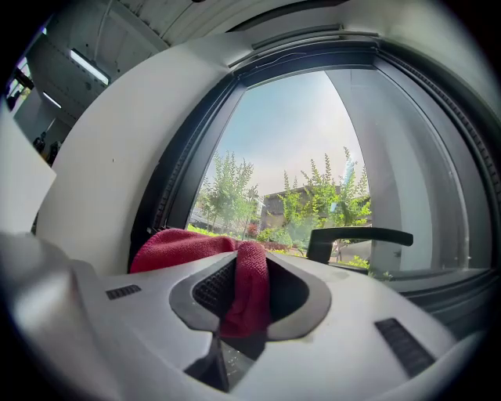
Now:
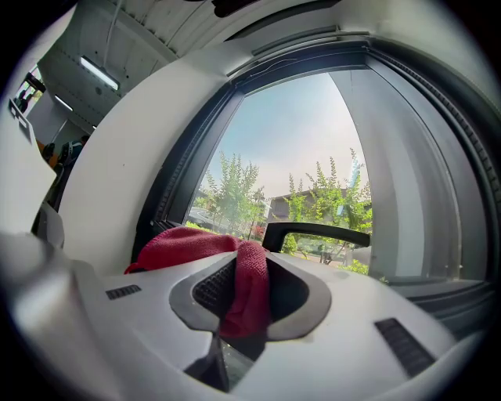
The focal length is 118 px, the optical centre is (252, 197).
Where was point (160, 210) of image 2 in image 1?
[159, 214]
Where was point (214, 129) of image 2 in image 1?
[217, 122]
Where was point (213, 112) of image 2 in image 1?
[215, 104]
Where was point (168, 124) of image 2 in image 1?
[166, 115]
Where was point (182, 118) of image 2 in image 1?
[182, 109]
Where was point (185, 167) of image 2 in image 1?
[186, 164]
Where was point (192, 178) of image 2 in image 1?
[194, 178]
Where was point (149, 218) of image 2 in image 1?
[146, 224]
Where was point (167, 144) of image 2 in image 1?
[164, 137]
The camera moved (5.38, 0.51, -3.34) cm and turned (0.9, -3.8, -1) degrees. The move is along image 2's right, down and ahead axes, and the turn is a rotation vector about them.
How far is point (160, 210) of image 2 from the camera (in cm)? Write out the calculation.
In image 1: (159, 214)
Lens distortion: too large to triangulate
Depth ≈ 29.0 cm
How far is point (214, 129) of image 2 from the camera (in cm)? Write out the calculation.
In image 1: (217, 122)
Lens distortion: too large to triangulate
Depth ≈ 43.0 cm
